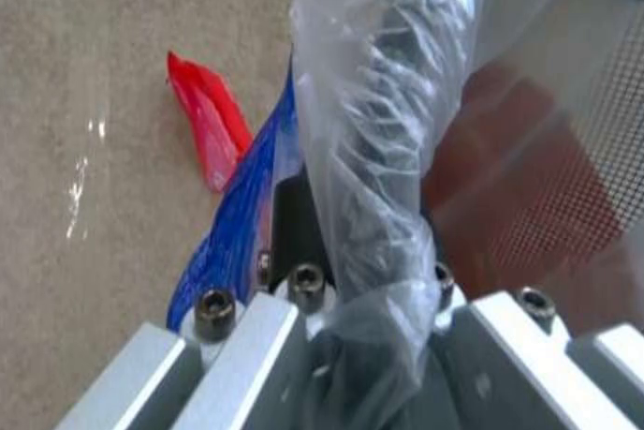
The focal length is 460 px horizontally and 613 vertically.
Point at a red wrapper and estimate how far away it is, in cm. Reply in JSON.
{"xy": [209, 119], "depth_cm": 47.6}
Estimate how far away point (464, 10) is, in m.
0.096
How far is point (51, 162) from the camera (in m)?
0.445
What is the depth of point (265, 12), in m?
0.627
